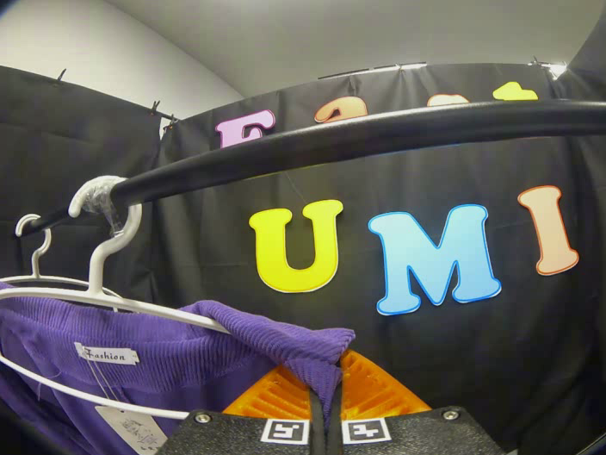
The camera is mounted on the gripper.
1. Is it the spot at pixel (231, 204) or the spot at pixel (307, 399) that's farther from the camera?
spot at pixel (231, 204)
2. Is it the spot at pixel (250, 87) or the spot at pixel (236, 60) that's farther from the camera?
spot at pixel (250, 87)
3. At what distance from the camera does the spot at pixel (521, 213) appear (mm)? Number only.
619
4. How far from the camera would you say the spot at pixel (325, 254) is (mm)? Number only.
804
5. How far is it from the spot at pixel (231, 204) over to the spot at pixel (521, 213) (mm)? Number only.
961
